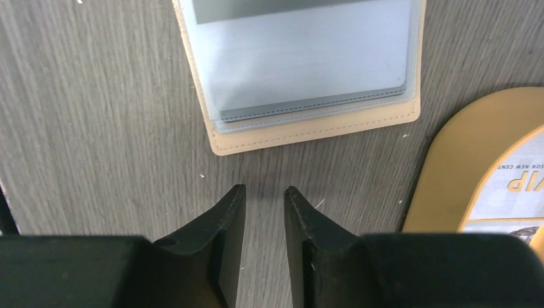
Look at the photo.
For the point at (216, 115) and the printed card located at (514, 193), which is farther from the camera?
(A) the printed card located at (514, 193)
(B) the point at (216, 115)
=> (A) the printed card located at (514, 193)
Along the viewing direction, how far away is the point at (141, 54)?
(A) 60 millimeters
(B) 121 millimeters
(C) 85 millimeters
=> (B) 121 millimeters
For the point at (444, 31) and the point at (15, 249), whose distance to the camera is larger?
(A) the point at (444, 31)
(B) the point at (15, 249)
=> (A) the point at (444, 31)
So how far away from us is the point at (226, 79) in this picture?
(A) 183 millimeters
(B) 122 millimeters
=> (B) 122 millimeters
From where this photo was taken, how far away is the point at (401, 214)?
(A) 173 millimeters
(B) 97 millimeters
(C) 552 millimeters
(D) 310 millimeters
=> (A) 173 millimeters
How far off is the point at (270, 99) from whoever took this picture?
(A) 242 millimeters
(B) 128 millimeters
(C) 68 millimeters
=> (B) 128 millimeters
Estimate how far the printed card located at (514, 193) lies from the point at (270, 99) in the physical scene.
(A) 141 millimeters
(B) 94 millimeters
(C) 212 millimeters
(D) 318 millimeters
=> (A) 141 millimeters
